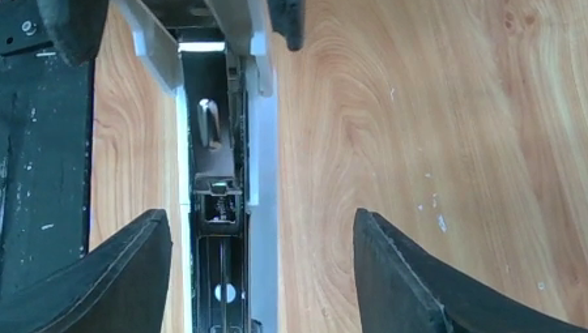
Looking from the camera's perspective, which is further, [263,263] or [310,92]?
[310,92]

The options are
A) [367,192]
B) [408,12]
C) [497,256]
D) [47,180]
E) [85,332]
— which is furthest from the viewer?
[47,180]

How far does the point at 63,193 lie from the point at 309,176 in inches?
6.51

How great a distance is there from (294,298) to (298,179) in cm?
6.7

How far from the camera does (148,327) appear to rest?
121 mm

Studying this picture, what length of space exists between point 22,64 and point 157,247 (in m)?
0.338

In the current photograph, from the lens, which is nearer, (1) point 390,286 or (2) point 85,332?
(2) point 85,332

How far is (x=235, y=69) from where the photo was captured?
0.397 ft

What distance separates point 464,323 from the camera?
0.246ft

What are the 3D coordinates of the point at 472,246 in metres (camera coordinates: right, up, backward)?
(0.089, -0.040, -0.288)

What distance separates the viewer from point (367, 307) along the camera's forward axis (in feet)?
0.407

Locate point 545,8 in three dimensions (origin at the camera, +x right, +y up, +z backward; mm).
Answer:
(139, 88, -317)

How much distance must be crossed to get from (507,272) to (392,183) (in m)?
0.072

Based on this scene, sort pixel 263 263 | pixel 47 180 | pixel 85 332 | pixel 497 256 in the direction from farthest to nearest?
pixel 47 180 > pixel 497 256 > pixel 263 263 > pixel 85 332

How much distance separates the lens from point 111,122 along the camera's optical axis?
372 millimetres

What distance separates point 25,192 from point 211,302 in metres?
0.264

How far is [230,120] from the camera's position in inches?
5.35

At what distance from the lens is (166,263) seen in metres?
0.144

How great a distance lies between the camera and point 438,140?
30.9 centimetres

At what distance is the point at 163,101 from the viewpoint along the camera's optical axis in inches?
14.42

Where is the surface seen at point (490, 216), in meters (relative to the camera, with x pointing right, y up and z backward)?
(0.099, -0.025, -0.290)

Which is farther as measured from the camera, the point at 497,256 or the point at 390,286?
the point at 497,256

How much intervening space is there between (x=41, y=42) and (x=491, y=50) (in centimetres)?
31.0
